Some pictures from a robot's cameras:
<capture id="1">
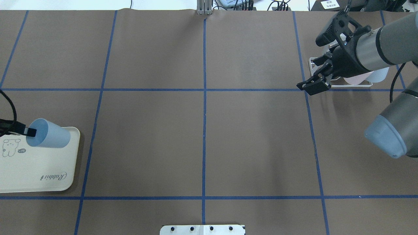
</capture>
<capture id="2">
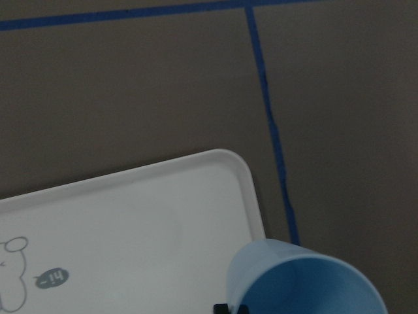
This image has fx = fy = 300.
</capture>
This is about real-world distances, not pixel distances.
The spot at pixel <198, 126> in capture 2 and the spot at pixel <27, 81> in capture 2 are 17.1 centimeters apart.
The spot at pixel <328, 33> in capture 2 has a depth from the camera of 36.4 centimeters.
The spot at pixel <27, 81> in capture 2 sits 29.3 centimeters from the camera.
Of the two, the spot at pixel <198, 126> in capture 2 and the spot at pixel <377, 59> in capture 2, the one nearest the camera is the spot at pixel <198, 126> in capture 2.
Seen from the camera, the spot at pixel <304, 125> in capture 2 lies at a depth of 34.8 centimeters.
